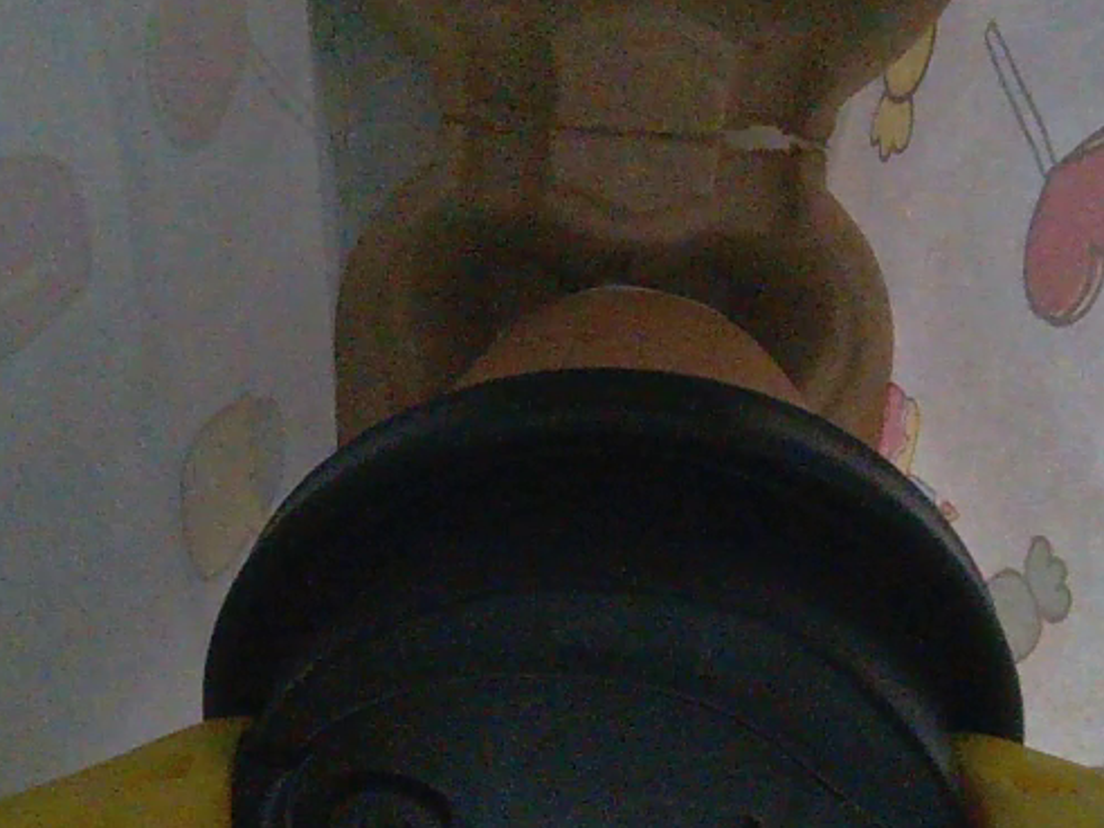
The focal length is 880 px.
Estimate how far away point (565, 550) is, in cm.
6.9
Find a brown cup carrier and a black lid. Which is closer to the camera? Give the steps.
Brown cup carrier: at (644, 82), depth ≈ 15.2 cm
Black lid: at (608, 660), depth ≈ 6.6 cm
Depths: 6.6 < 15.2
Answer: black lid
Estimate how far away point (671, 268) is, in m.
0.171
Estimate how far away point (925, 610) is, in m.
0.080
